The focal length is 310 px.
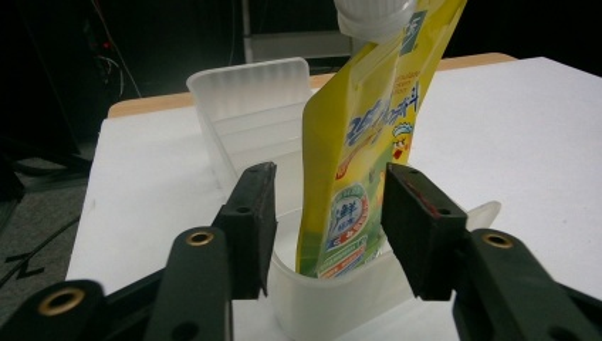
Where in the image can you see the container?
(249, 107)

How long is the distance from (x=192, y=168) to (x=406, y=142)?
0.714ft

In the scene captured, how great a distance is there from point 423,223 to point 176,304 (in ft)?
0.190

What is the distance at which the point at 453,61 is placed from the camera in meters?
0.629

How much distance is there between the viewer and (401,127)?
0.639ft

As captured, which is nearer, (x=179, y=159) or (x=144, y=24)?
(x=179, y=159)

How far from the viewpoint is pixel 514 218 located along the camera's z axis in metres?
0.276

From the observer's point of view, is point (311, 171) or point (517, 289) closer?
point (517, 289)

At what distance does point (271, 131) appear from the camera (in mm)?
281

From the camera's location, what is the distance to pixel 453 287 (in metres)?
0.075

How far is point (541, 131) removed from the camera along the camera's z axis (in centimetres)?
39.2

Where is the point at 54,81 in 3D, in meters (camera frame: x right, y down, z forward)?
(-0.937, -0.339, 1.161)

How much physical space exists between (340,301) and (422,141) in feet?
0.893

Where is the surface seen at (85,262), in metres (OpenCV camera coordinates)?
(-0.162, 0.069, 0.230)

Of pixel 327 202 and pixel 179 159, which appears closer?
pixel 327 202

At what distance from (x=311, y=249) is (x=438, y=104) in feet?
1.238

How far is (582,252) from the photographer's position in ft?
0.817

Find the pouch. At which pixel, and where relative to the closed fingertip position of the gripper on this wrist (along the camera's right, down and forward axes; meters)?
(355, 164), offset (0.017, -0.011, 0.035)

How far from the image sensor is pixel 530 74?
21.26 inches
